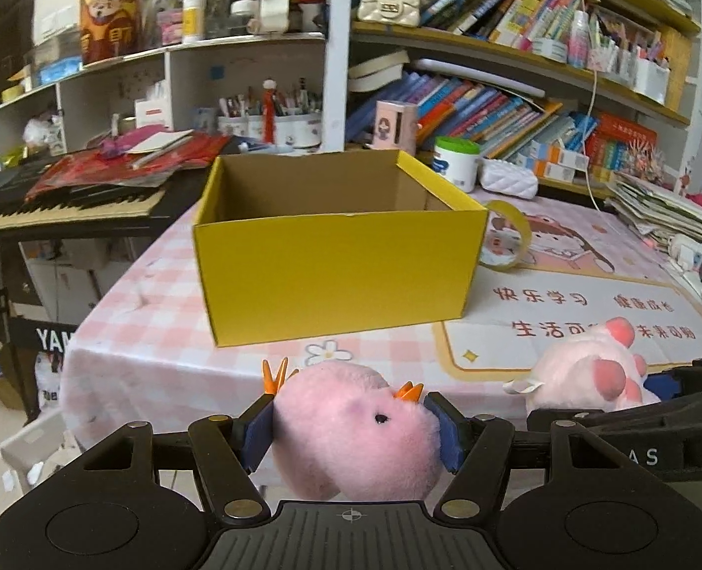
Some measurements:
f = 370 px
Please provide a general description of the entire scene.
The photo shows a cluttered room with a table covered by a pink and white cloth, on which an open yellow box stands. A dark gripper in the foreground is holding a pink plush toy, and another pink plush toy is at the right. Shelves filled with books and assorted supplies line the background.
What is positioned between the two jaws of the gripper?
A fluffy pink plush toy is between the two jaws of the gripper.
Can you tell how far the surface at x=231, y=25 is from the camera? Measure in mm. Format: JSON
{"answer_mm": 697}
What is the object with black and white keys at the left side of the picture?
It is a piano-style musical keyboard.
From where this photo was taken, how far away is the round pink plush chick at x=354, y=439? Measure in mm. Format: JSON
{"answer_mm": 110}
